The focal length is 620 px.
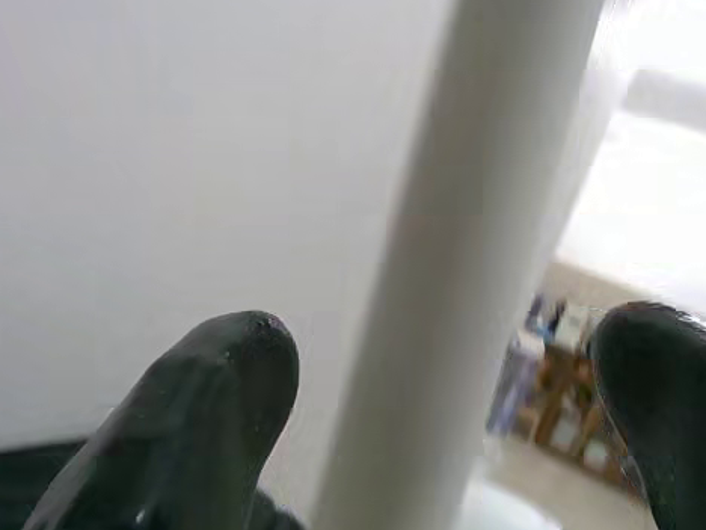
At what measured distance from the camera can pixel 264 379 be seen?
0.091 m

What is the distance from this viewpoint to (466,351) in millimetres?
102

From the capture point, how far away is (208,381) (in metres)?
0.073

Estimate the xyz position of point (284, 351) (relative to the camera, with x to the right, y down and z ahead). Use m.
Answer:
(-0.011, 0.014, 0.100)

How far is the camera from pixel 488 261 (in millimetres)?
104

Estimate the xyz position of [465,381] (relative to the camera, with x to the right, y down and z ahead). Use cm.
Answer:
(1.9, 1.9, 10.0)

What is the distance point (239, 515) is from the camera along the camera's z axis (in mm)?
81

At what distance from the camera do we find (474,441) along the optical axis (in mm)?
105

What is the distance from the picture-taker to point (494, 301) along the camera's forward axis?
0.336 feet

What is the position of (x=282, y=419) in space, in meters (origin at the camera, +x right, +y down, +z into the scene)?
(-0.011, 0.025, 0.101)

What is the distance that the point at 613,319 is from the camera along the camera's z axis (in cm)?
10.0

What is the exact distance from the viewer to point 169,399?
0.069m
